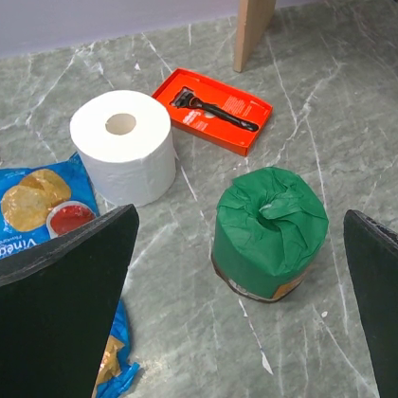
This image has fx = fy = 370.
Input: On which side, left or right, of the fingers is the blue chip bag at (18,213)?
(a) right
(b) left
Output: (b) left
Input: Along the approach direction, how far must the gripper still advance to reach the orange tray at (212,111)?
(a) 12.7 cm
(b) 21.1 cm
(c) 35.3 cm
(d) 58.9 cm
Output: (c) 35.3 cm
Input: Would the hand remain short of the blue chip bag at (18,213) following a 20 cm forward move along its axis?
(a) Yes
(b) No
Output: (b) No
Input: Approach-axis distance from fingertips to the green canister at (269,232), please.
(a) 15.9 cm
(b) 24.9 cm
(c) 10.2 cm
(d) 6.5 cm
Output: (c) 10.2 cm
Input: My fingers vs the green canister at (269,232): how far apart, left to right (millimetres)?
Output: Right 20 mm.
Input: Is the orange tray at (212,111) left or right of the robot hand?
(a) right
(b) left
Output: (b) left
